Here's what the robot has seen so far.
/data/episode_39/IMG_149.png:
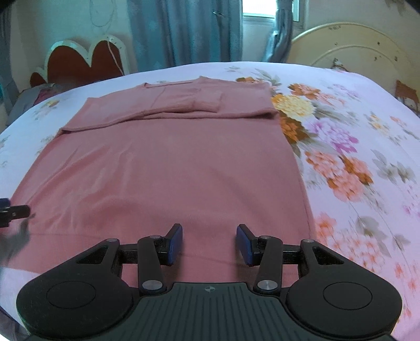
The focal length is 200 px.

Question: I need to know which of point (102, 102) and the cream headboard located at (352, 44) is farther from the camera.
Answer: The farther one is the cream headboard located at (352, 44).

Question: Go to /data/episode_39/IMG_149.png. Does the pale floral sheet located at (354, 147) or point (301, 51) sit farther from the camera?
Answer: Point (301, 51), it's more distant.

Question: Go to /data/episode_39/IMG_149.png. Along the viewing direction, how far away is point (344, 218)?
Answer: 186 millimeters, roughly.

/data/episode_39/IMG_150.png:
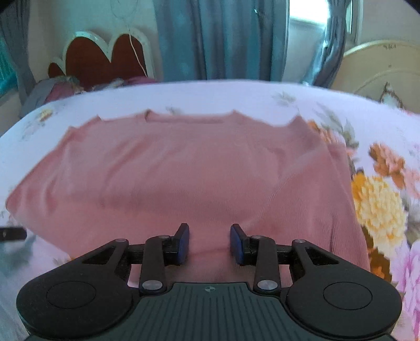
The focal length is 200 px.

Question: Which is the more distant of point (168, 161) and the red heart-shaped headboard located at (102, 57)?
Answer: The red heart-shaped headboard located at (102, 57) is the more distant one.

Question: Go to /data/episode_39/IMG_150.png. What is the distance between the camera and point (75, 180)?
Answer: Approximately 237 millimeters.

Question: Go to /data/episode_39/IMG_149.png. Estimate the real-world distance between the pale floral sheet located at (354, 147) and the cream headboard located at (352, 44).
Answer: About 1537 millimeters apart.

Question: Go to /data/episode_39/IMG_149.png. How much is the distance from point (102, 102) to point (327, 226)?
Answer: About 587 millimeters, straight-line.

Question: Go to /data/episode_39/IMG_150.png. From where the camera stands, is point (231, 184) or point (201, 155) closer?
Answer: Going with point (231, 184).

